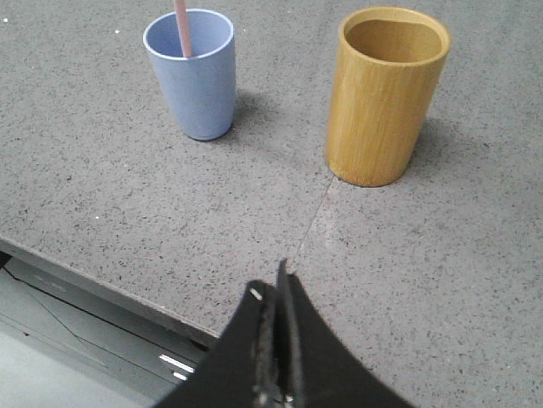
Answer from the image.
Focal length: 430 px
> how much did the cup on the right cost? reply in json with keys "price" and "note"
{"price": null, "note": "can't tell the price from a photo"}
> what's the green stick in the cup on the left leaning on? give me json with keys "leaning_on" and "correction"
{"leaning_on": "the cup, as far as can be seen", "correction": "the stick is pink, not green"}
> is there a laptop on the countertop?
no, there's no laptop on it.
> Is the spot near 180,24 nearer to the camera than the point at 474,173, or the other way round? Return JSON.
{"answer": "spot near 180,24"}
